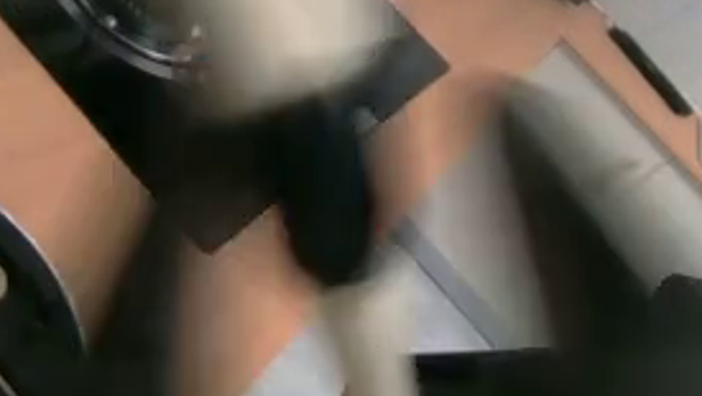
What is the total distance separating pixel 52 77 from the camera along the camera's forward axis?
0.660 m

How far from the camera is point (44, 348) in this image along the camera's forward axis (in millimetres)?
266

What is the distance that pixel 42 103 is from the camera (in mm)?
644

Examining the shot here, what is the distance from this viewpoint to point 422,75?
3.745 ft

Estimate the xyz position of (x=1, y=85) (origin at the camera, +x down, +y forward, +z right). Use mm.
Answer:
(-87, 624, -272)

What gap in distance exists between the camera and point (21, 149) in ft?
1.968

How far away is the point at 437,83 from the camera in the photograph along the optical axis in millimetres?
1165

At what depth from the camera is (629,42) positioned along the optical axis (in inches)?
80.48

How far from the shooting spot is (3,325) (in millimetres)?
259

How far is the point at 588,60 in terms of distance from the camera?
1.758 meters
